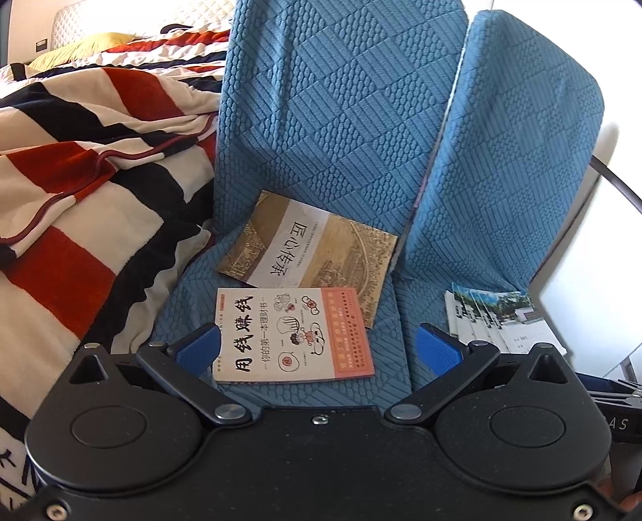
Input: What's the camera depth reading for pixel 140,237? Round it.
Output: About 32 centimetres
Input: How far back from the lens is pixel 436,130? Round it.
Output: About 41 centimetres
Input: between pixel 118,259 and pixel 491,366 which is further from camera
Output: Pixel 118,259
Input: the camera and pixel 123,287 less than 14 centimetres apart? Write 1 for yes and 0 for no.
Output: 0
